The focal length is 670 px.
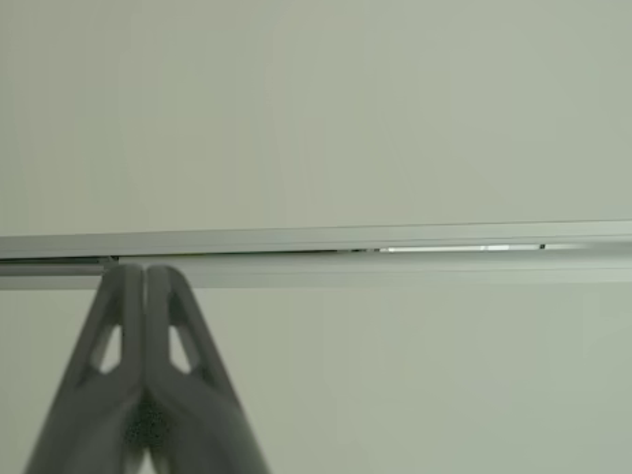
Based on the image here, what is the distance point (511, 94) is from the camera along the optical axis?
733 millimetres

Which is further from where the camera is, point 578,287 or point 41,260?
point 578,287

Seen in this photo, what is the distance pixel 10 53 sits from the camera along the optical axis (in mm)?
612

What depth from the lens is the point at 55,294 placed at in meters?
0.735

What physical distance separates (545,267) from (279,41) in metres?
0.403

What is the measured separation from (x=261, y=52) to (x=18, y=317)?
41.1 centimetres

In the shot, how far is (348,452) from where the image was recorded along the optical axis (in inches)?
35.74

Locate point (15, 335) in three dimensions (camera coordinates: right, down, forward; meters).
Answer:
(-0.354, 0.118, 0.746)

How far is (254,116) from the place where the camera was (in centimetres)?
69.0

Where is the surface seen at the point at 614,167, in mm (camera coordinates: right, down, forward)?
(311, -75, 791)

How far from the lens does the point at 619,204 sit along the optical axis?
81.2 centimetres

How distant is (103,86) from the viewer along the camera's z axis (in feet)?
2.119

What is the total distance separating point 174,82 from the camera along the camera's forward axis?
658 millimetres

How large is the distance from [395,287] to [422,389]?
0.511 ft

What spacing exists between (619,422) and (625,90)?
439 millimetres

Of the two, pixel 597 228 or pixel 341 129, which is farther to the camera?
pixel 597 228

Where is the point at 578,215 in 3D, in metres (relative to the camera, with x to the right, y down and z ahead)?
(0.281, -0.025, 0.809)

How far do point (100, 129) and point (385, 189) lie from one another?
1.023 feet

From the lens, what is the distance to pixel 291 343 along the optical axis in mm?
823

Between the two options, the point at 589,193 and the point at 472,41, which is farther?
the point at 589,193

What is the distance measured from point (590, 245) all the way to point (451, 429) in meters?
0.285

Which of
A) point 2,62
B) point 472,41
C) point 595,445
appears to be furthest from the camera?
point 595,445

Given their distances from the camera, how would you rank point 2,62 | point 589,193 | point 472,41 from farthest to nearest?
point 589,193 → point 472,41 → point 2,62
